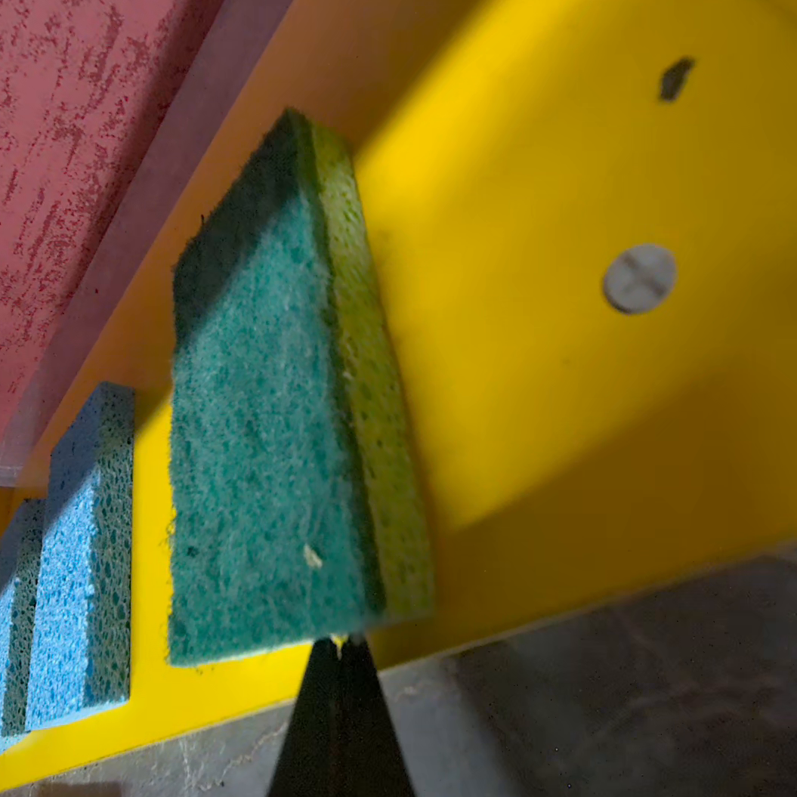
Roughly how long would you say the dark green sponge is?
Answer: 0.111 meters
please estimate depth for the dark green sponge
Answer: 0.107 meters
